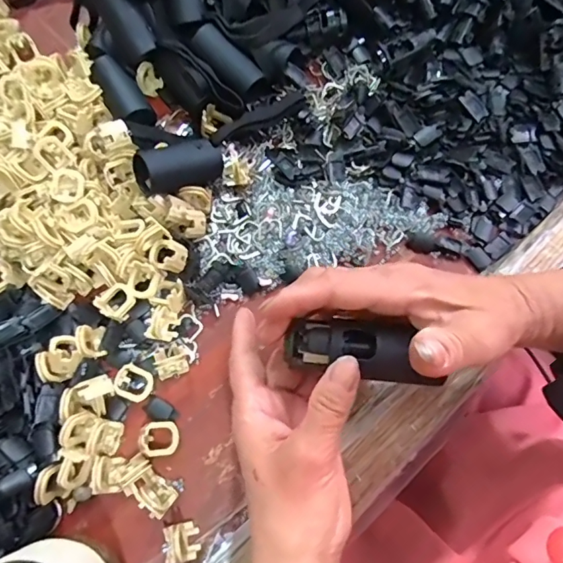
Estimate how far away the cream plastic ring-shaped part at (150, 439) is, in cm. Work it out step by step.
Opposite edges: (138, 439), (180, 439)
Real size ≈ 2.8 cm
Apparent size = 180 − 138 = 42 px
Focal length ≈ 450 px
Depth = focal length × real size / apparent size = 450 × 2.8 / 42 = 30.0 cm
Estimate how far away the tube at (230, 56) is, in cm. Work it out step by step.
Opposite edges: (197, 30), (255, 85)
Real size ≈ 6.3 cm
Apparent size = √((255 − 197)² + (85 − 30)²) = 80 px
Depth = focal length × real size / apparent size = 450 × 6.3 / 80 = 35.4 cm
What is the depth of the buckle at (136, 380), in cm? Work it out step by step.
Opposite edges: (116, 374), (151, 392)
Real size ≈ 2.7 cm
Apparent size = √((151 − 116)² + (392 − 374)²) = 39 px
Depth = focal length × real size / apparent size = 450 × 2.7 / 39 = 31.2 cm
